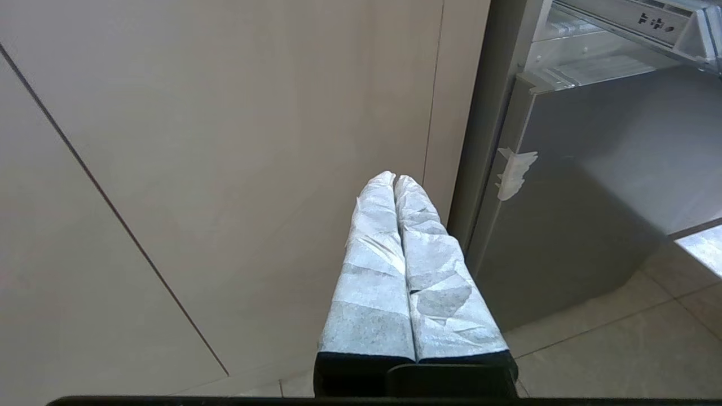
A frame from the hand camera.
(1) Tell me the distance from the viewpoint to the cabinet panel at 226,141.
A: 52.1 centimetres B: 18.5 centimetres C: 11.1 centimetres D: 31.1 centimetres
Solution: A
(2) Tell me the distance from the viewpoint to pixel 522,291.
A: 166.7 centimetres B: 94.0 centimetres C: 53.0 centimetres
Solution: B
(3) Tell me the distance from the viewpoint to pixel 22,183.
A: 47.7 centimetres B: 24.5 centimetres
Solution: A
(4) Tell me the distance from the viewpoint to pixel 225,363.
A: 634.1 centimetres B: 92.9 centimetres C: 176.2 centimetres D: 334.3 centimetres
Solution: B
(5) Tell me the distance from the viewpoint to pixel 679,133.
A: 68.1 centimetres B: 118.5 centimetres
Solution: A
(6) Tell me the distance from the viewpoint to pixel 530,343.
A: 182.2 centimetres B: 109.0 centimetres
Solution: B
